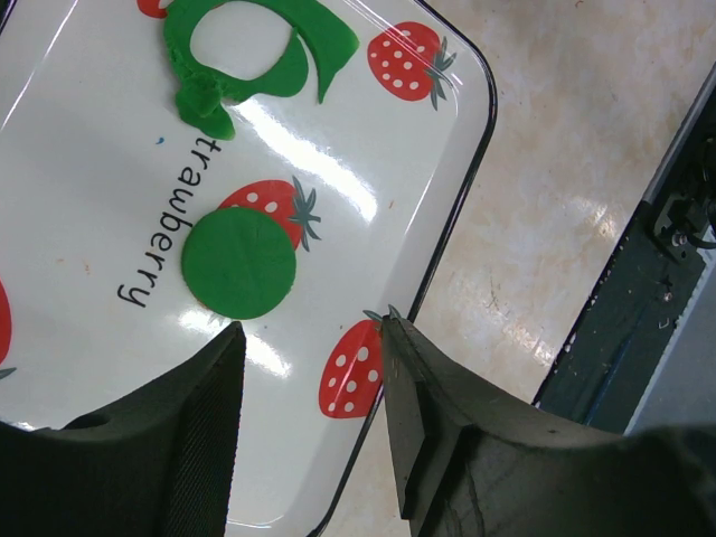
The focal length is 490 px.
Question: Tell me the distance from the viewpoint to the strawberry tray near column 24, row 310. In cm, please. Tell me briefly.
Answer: 23.2 cm or so.

